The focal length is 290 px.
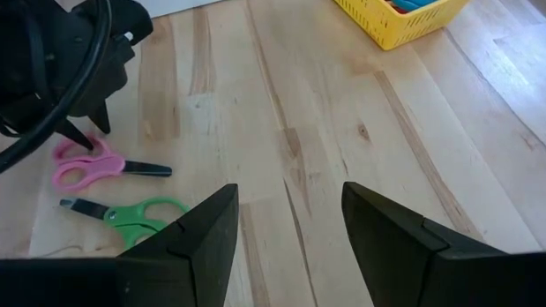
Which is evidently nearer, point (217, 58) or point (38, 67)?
point (38, 67)

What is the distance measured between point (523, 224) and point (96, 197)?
1.167 ft

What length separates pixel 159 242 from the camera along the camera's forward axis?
0.064 m

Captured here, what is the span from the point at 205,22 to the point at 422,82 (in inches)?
10.42

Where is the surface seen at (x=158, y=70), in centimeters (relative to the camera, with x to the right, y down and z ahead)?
(-13.0, -9.5, 32.2)

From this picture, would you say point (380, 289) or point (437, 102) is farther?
point (437, 102)

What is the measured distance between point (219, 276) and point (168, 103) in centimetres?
25.4

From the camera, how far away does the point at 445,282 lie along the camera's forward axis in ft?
0.192

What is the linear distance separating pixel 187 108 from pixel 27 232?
175mm

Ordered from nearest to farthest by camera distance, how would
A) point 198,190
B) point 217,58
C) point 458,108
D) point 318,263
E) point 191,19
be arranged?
1. point 318,263
2. point 198,190
3. point 458,108
4. point 217,58
5. point 191,19

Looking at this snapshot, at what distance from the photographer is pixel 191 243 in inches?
2.51

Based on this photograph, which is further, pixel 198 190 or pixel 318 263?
pixel 198 190

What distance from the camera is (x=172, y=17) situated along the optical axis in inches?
14.37

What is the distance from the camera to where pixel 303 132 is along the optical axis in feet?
0.904

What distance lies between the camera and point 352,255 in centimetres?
22.2

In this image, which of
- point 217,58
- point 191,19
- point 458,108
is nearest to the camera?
point 458,108

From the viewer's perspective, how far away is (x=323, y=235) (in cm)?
23.0

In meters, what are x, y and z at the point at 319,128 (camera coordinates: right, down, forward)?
(0.045, -0.024, 0.277)

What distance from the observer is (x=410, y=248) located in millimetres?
70

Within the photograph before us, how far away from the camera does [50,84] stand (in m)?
0.171

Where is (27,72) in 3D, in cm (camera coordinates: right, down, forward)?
(-15.4, -5.1, 17.6)

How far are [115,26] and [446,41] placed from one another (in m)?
0.339

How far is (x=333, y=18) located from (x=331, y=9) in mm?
18
